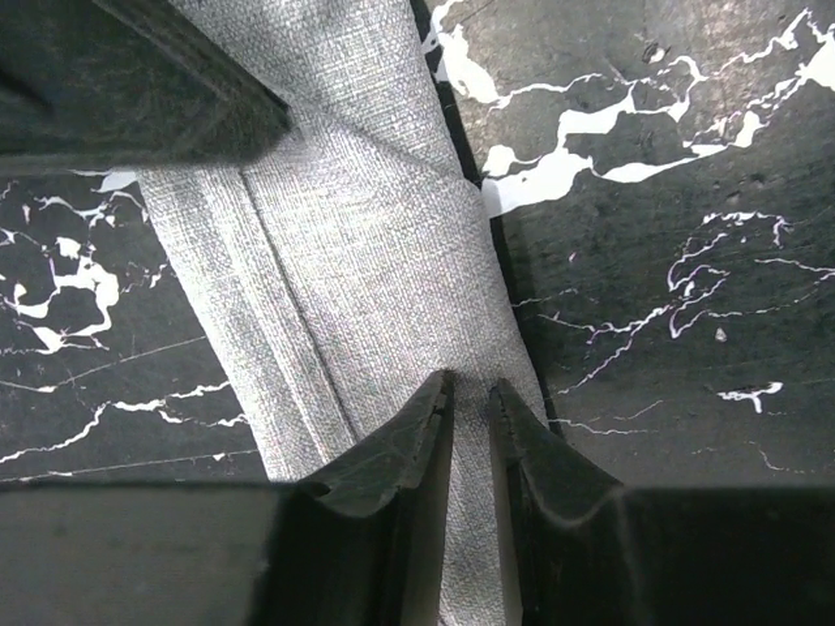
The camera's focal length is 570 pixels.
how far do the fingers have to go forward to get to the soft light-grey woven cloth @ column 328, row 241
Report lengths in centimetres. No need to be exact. Something like 3 centimetres.
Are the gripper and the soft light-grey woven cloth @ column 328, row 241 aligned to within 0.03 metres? No.
